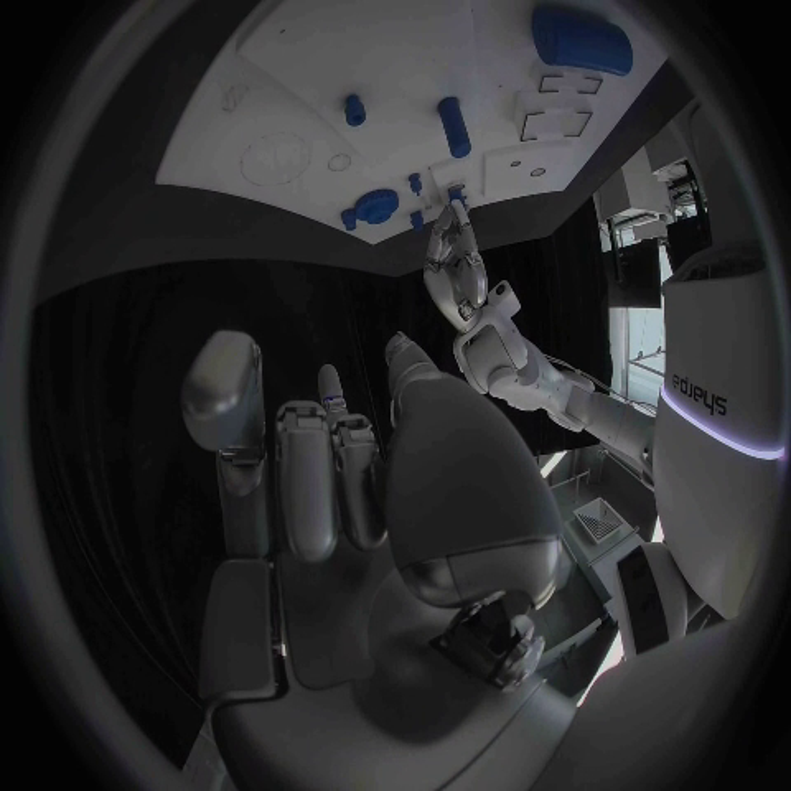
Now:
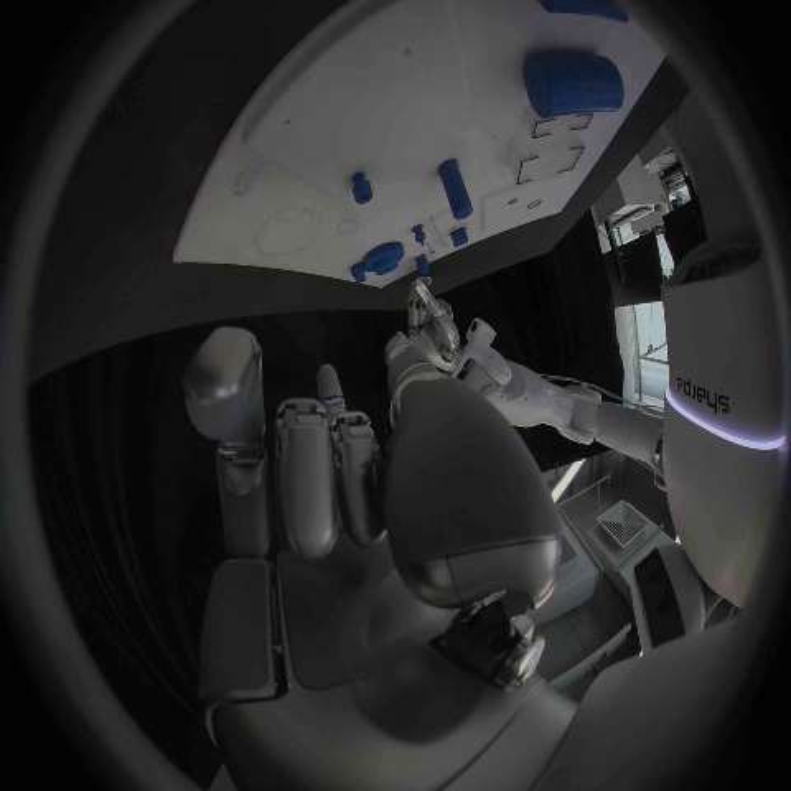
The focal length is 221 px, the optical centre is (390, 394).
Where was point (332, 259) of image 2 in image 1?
[321, 200]
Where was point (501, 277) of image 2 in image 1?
[498, 258]
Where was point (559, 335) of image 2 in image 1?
[551, 324]
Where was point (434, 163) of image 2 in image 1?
[433, 99]
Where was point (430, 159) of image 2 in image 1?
[430, 92]
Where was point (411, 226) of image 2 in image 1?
[407, 174]
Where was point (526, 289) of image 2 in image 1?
[522, 273]
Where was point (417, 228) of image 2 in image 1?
[414, 177]
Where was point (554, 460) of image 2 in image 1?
[536, 448]
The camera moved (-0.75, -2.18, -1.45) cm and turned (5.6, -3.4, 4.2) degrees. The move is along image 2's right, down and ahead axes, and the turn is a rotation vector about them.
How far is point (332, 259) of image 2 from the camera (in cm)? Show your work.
In image 1: (321, 200)
Lens distortion: too large to triangulate
Estimated depth ≈ 25.8 cm
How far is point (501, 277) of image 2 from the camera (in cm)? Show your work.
In image 1: (498, 258)
Lens distortion: too large to triangulate
Estimated depth ≈ 123.0 cm
